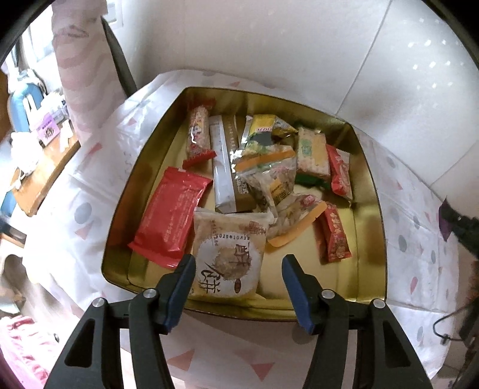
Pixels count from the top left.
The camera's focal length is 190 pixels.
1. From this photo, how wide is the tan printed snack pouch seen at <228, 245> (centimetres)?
6.1
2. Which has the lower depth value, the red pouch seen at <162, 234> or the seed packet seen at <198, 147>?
red pouch
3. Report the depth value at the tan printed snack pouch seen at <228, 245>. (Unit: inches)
6.2
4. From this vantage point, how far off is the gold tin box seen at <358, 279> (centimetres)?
17.3
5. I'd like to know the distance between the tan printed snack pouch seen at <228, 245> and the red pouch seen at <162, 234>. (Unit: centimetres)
6.4
